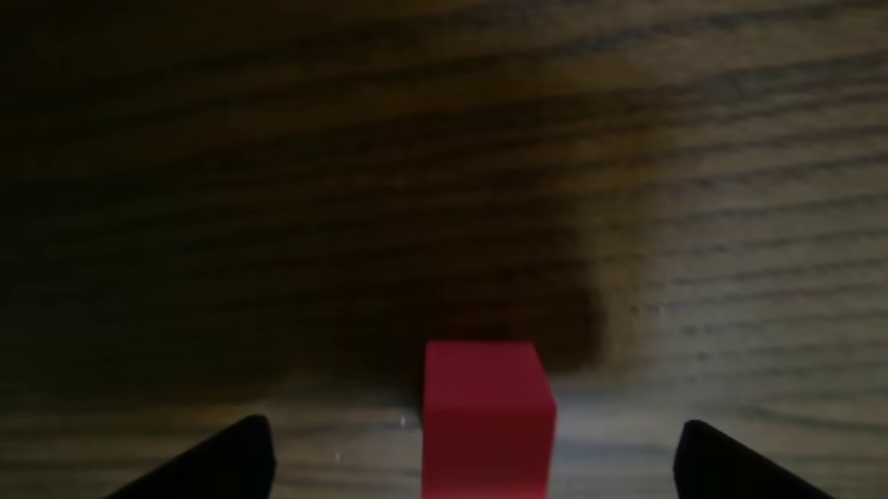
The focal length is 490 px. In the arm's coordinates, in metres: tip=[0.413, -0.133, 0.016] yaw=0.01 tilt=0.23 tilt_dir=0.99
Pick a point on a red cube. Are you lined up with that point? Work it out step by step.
Red cube: pixel (489, 401)
Going straight down, the gripper lands at: (469, 449)
Offset right in the image ≈ 0.004 m
Offset up in the image ≈ 0.011 m
Image right, in the arm's axes = (cos(yaw), sin(yaw)) = (cos(0.01), sin(0.01)) = (1.000, 0.010)
Image up, in the arm's axes = (-sin(yaw), cos(yaw)) = (-0.010, 1.000)
Move = offset right × image right + offset up × image up = 0.004 × (1.000, 0.010) + 0.011 × (-0.010, 1.000) = (0.004, 0.011) m
New position = tip + move = (0.413, -0.133) + (0.004, 0.011) = (0.417, -0.122) m
Length of the move = √(0.004² + 0.011²) = 0.012 m
Lined up (within 0.02 m)? 0.012 < 0.02, so yes
